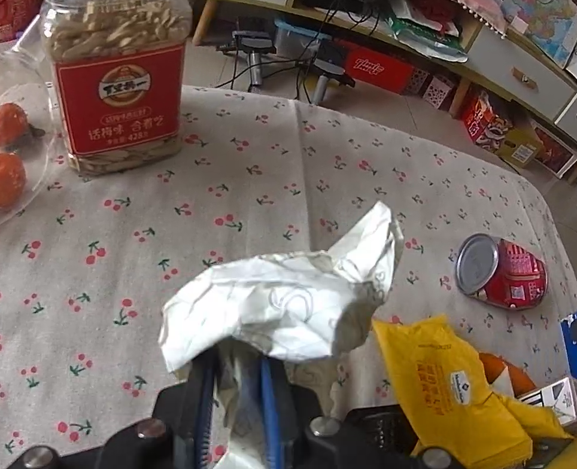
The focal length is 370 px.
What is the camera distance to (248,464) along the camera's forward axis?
0.10 m

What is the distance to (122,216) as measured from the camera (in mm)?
230

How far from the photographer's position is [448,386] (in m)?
0.20

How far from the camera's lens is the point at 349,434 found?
0.234 ft

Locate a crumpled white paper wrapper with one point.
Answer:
[288,304]

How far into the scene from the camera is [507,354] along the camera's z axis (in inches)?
10.42

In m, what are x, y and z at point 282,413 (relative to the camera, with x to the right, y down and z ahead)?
(0.000, 0.040, 0.075)

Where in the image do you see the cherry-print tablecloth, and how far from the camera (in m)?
(42, 322), 0.174 m

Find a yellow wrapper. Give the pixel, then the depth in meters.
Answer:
(449, 381), 0.199 meters

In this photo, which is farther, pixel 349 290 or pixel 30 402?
pixel 30 402

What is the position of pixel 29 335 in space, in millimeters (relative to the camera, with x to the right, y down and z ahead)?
(-147, 56, 167)

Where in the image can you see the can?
(500, 274)

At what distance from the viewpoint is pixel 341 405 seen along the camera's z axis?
202 millimetres

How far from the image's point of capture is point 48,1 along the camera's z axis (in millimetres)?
148

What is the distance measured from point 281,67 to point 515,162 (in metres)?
0.89

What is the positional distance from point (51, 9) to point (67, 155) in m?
0.11

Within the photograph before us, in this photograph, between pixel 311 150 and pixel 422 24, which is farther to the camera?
pixel 422 24

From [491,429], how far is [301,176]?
226 millimetres

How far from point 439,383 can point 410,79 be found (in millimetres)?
1179

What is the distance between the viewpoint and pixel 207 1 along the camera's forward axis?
0.89m

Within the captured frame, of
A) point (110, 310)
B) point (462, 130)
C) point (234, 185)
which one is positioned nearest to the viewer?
point (110, 310)
